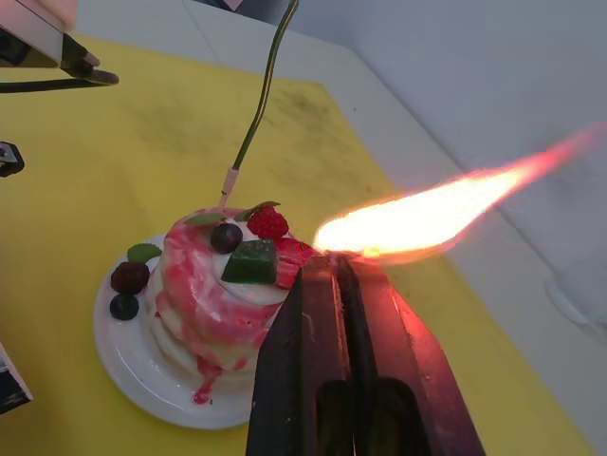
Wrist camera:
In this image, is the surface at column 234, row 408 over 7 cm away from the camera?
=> yes
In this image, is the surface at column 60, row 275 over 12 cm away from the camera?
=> yes
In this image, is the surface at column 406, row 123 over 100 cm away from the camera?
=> no
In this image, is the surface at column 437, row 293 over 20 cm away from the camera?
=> yes
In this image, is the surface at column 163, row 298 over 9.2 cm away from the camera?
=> yes
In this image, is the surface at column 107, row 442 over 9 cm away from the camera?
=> yes
